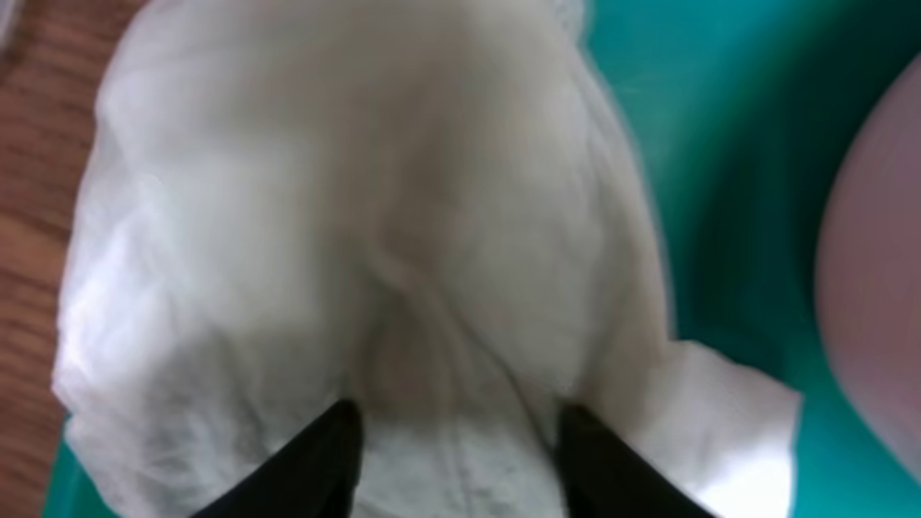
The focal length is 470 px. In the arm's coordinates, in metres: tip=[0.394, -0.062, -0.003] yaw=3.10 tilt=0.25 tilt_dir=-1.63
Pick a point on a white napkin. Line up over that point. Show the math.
White napkin: pixel (366, 230)
Spot straight below the gripper: (457, 423)
Error right in the picture ≈ -0.018 m
Error up in the picture ≈ 0.040 m
Picture right, in the arm's axes = (cos(yaw), sin(yaw)) = (cos(3.10), sin(3.10)) = (-0.999, 0.042)
Picture up, in the arm's axes = (-sin(yaw), cos(yaw)) = (-0.042, -0.999)
Move = error right × picture right + error up × picture up = -0.018 × (-0.999, 0.042) + 0.040 × (-0.042, -0.999) = (0.016, -0.041) m
Goal = tip + move = (0.394, -0.062) + (0.016, -0.041) = (0.410, -0.103) m
Distance to move = √(0.016² + (-0.041)²) = 0.044 m
Lined up already (within 0.02 m)? 0.044 ≥ 0.02, so no
